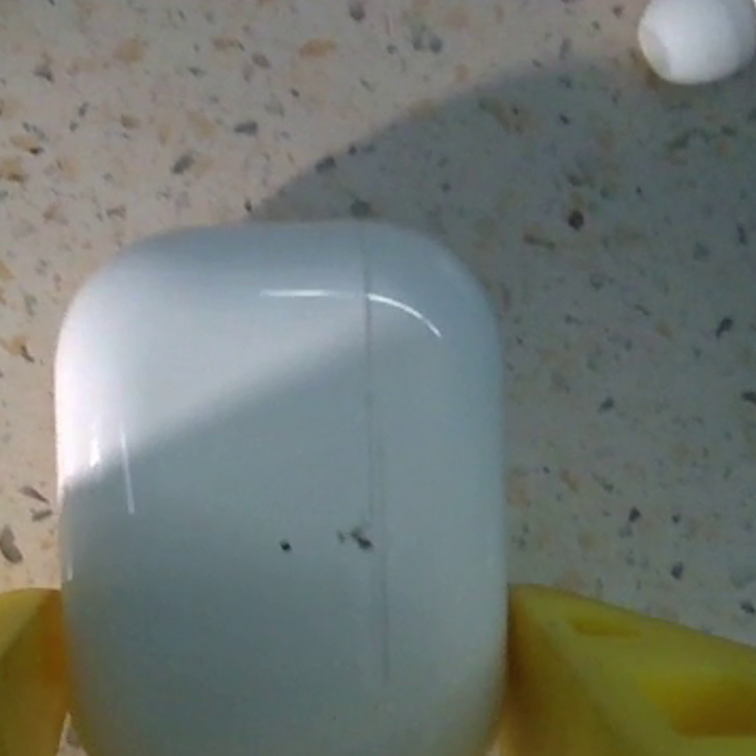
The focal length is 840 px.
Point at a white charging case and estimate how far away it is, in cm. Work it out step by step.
Position in the image: (282, 390)
Edges: (60, 531), (502, 516)
Span in pixels = sqrt((502 - 60)**2 + (531 - 516)**2) = 442 px
Actual span ~ 4.2 cm
Distance from the camera = focal length * actual span / span in pixels = 840 * 4.2 / 442 = 8.0 cm
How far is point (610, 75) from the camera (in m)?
0.098
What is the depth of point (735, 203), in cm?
9.8
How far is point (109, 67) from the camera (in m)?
0.096
